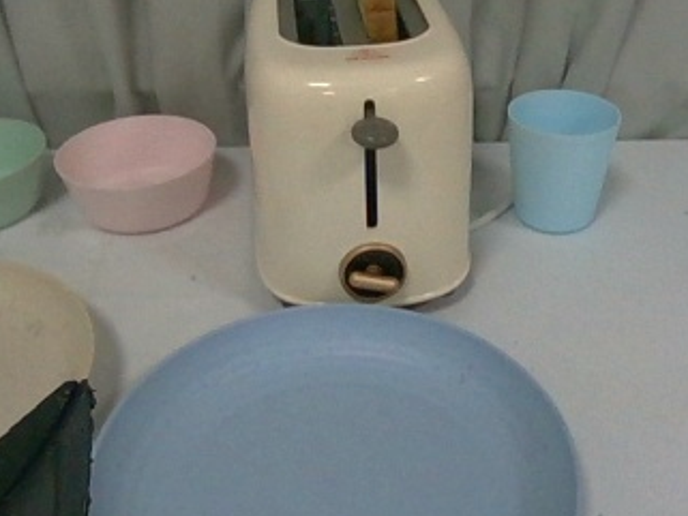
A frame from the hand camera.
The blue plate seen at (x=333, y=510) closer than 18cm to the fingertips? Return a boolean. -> False
